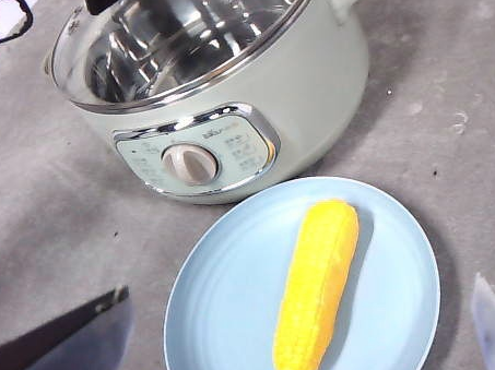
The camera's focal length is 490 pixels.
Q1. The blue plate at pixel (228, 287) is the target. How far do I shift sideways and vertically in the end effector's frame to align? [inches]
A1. 2.4 in left, 5.0 in down

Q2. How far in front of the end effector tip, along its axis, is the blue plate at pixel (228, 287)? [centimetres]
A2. 21.9 cm

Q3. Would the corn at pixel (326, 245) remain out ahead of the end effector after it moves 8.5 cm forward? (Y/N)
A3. Y

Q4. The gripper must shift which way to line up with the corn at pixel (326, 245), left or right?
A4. Right

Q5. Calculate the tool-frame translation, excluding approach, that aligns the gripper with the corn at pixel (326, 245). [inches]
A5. 0.5 in right, 3.0 in down

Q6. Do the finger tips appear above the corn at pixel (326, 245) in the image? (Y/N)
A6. N

